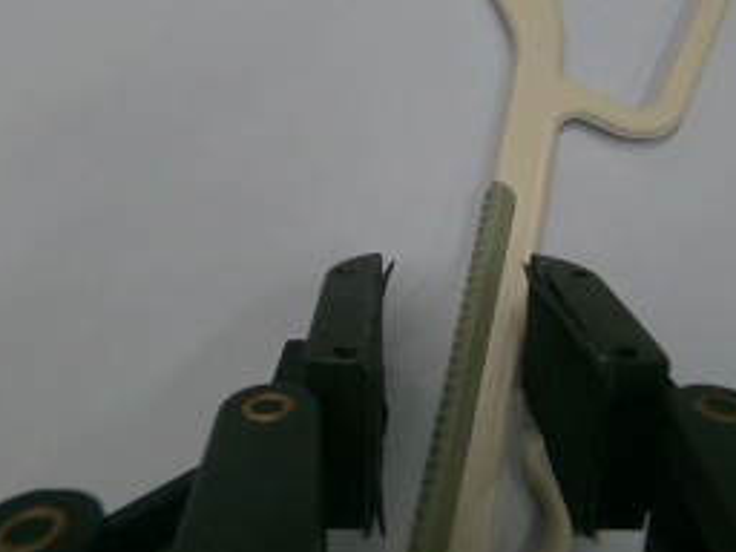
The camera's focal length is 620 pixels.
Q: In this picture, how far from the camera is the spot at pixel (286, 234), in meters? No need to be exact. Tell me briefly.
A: The spot at pixel (286, 234) sits 0.12 meters from the camera.
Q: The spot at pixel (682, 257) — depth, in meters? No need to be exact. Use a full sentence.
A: Seen from the camera, the spot at pixel (682, 257) lies at a depth of 0.12 meters.
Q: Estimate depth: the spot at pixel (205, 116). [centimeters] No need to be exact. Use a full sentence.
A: Measured from the camera, the spot at pixel (205, 116) is 13 centimeters away.
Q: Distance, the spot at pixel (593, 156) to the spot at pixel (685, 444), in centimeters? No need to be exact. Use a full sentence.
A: Taking depth into account, the spot at pixel (593, 156) and the spot at pixel (685, 444) are 8 centimeters apart.
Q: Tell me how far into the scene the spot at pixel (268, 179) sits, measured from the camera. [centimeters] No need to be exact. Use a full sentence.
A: From the viewpoint of this photo, the spot at pixel (268, 179) is 12 centimeters away.
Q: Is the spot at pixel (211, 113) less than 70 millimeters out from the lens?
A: Nope.
